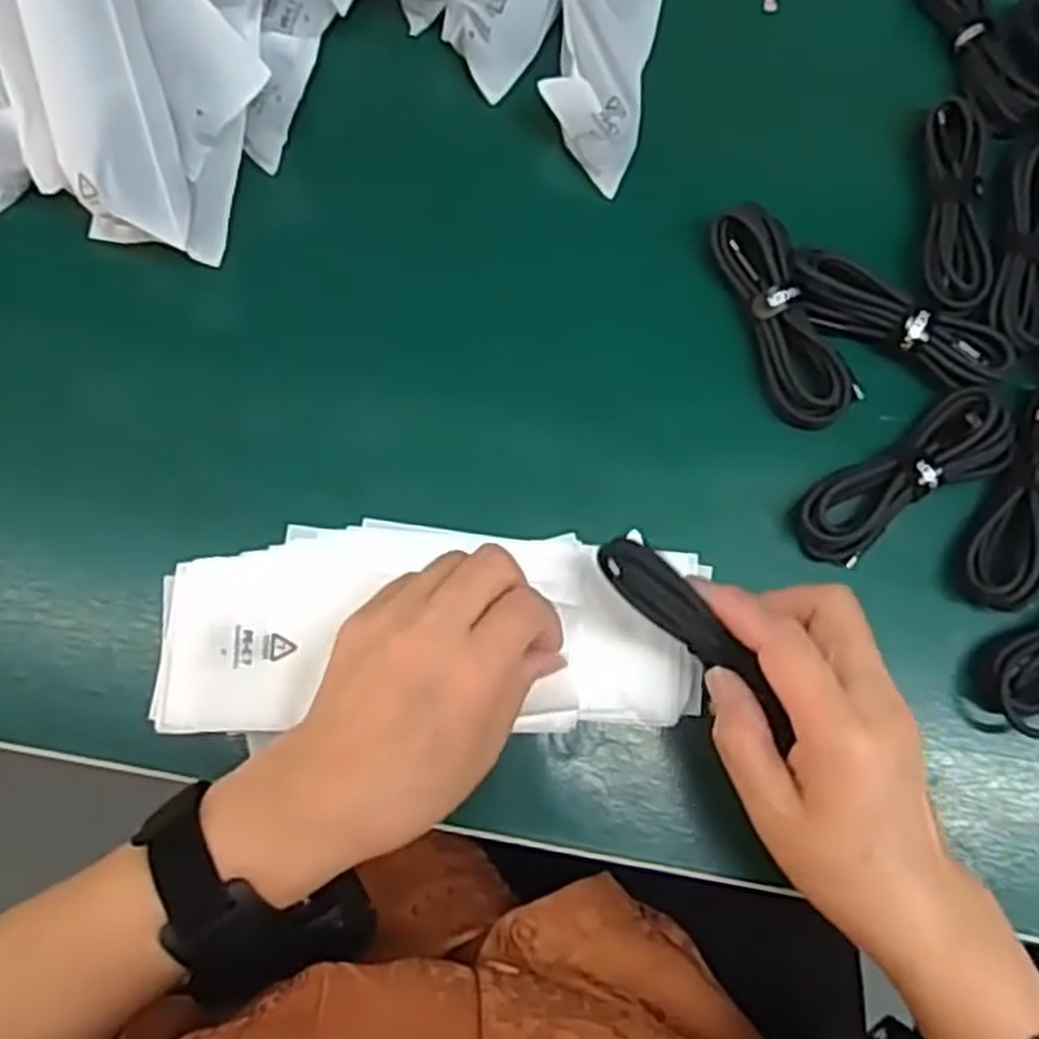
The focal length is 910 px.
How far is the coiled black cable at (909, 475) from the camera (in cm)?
41.5
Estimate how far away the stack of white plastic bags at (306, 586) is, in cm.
39.7
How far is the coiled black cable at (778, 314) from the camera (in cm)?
43.3
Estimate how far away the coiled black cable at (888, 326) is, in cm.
43.0
